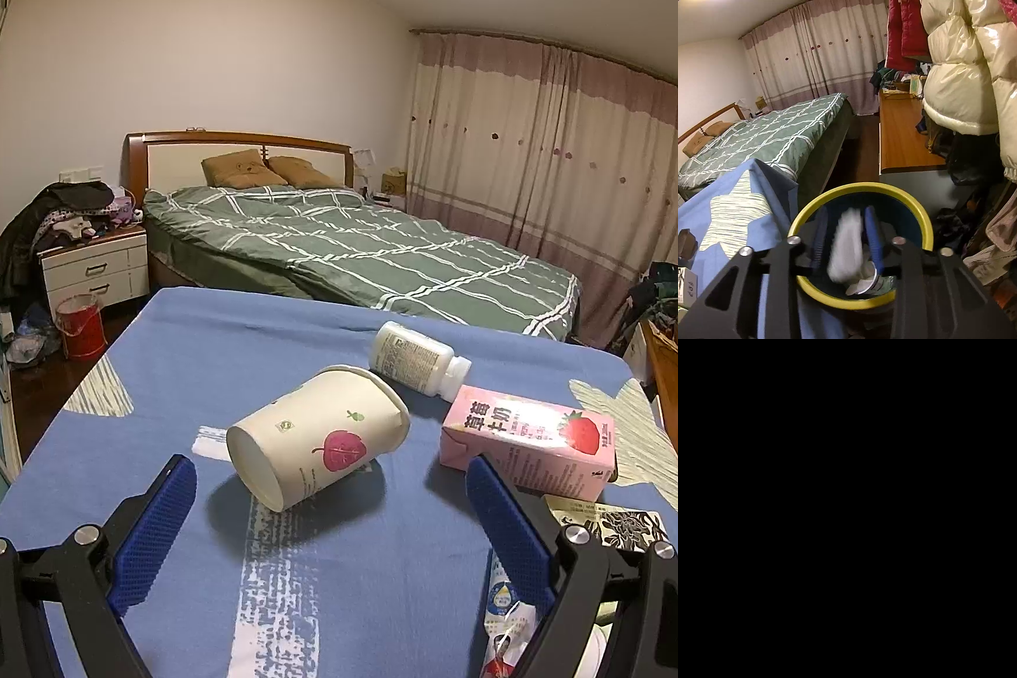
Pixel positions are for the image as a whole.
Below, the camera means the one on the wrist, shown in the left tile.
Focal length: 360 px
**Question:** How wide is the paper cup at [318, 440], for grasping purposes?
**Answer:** 5.7 centimetres

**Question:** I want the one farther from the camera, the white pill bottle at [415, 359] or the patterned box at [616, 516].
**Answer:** the white pill bottle

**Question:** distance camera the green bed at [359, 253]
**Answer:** 132.2 centimetres

